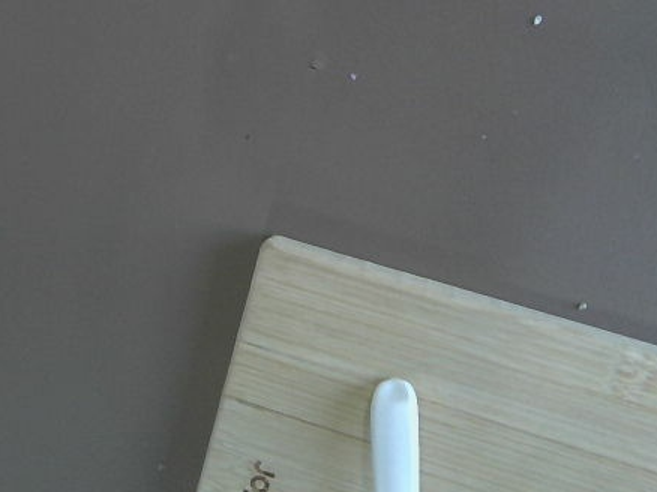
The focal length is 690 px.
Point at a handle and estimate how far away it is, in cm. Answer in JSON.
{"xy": [393, 404], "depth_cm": 25.2}
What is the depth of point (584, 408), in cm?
25.2
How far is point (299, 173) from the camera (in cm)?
27.8
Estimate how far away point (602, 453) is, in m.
0.252
